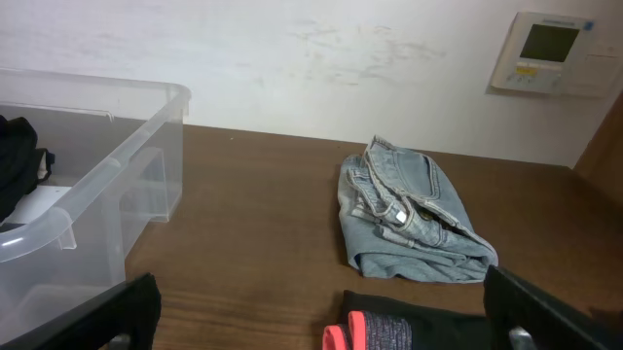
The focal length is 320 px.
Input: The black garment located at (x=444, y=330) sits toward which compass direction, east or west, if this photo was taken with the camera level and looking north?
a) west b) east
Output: b) east
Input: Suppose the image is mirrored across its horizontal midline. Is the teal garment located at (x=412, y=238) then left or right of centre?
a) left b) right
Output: b) right
